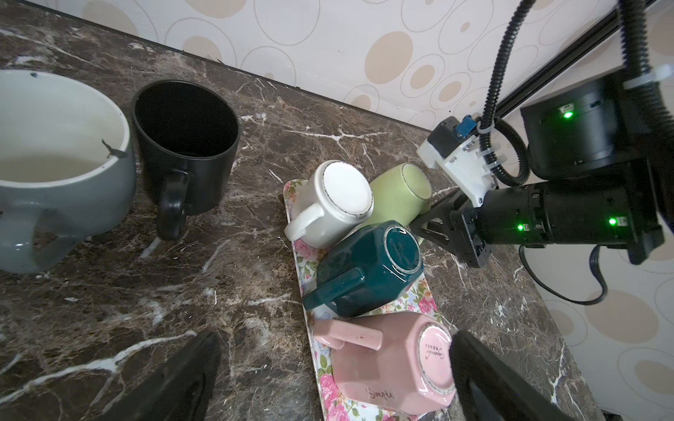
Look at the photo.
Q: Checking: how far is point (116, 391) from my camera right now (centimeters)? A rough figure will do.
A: 18 centimeters
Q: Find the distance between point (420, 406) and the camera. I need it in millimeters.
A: 186 millimeters
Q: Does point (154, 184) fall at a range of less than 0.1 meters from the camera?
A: No
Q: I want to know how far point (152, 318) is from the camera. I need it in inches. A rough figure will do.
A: 8 inches
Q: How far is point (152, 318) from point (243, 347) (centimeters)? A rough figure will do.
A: 8 centimeters
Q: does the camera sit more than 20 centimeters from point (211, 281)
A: Yes
